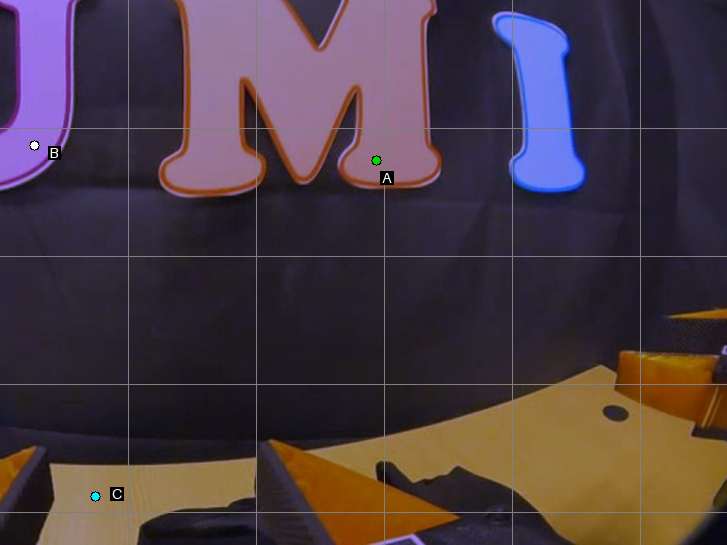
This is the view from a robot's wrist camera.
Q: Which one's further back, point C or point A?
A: Point A
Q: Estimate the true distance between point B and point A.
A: 37 cm
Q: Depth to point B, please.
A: 33 cm
